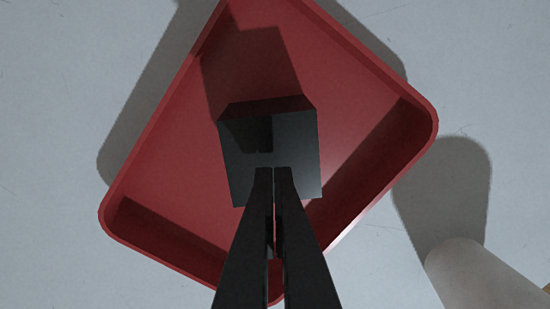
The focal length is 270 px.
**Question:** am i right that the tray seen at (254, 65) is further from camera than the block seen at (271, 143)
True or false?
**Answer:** True

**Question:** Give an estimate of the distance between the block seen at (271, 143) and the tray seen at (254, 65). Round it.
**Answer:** The direct distance between the block seen at (271, 143) and the tray seen at (254, 65) works out to 6 centimetres.

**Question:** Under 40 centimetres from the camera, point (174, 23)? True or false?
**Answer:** True

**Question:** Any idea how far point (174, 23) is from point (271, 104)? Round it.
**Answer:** The vector from point (174, 23) to point (271, 104) has a length of 8 centimetres.

